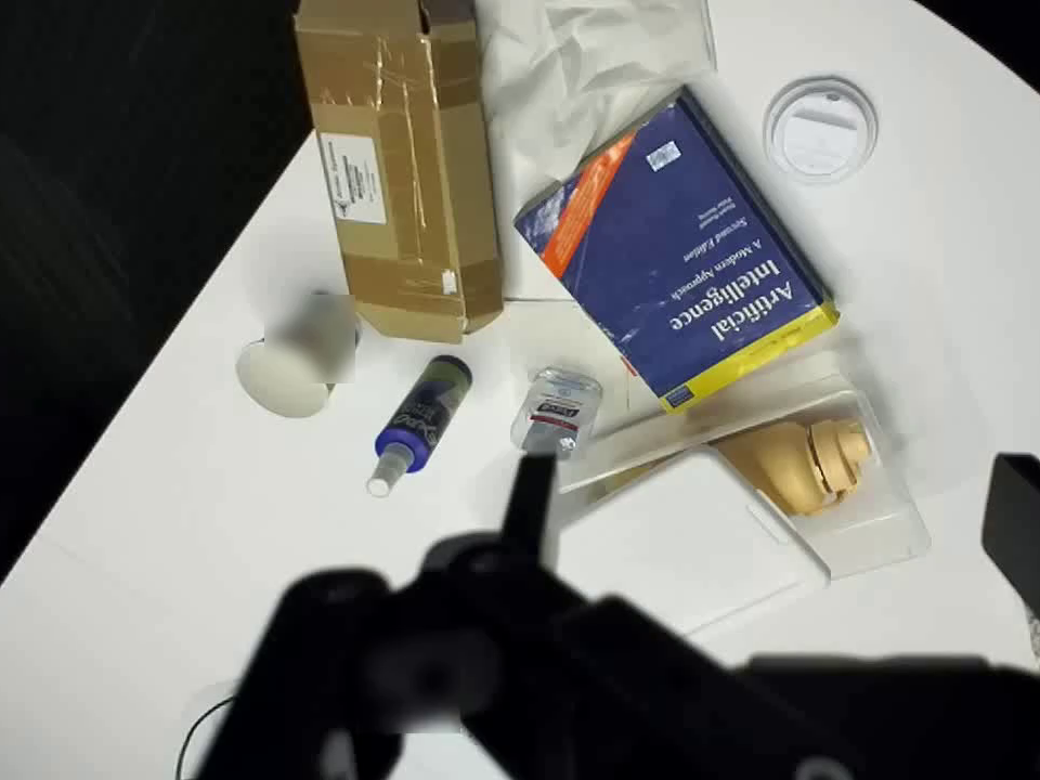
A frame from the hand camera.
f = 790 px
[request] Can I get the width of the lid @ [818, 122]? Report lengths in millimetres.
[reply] 90
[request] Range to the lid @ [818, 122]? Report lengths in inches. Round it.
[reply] 26
